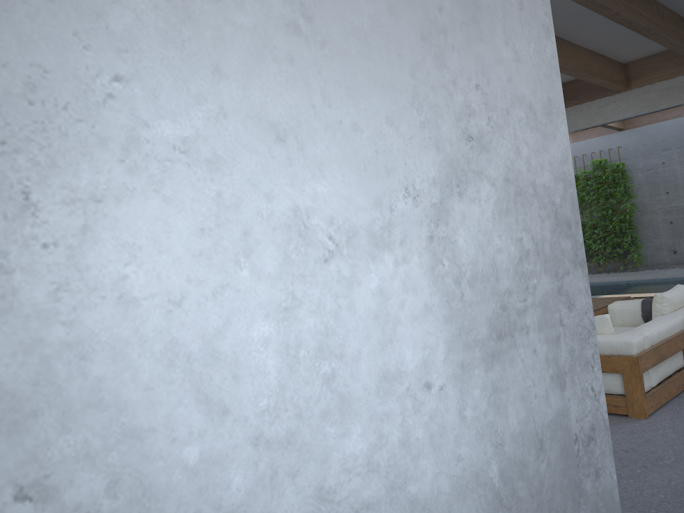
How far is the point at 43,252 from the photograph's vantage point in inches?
32.3

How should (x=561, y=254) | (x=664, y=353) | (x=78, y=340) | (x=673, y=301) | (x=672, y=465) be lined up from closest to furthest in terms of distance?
(x=78, y=340)
(x=561, y=254)
(x=672, y=465)
(x=664, y=353)
(x=673, y=301)

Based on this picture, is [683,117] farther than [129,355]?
Yes

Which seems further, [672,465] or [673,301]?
[673,301]

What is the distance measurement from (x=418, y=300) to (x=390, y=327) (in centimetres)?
11

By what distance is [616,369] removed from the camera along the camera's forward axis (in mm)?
4157

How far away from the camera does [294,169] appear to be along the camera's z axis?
1.12 meters

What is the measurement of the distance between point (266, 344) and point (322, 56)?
1.84 ft

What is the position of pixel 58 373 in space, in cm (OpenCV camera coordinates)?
(-38, 16, 82)

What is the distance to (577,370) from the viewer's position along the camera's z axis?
1738mm

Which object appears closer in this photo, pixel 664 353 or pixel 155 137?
pixel 155 137

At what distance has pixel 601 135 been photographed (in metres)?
13.9

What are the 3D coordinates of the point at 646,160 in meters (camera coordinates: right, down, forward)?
(6.47, -2.04, 13.12)

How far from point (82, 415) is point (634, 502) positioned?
288 centimetres

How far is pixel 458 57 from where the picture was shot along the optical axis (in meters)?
1.49

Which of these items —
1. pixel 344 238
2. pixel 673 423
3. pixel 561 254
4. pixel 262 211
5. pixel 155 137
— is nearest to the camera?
pixel 155 137

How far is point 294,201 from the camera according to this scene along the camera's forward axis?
1.11 metres

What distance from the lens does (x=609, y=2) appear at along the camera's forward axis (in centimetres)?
611

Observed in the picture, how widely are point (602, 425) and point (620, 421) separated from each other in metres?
2.59

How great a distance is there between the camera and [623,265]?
13736mm

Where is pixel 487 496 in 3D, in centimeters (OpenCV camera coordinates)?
(33, 55, 141)

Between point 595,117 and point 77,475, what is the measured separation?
10.00 meters

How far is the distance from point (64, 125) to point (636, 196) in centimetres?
1407
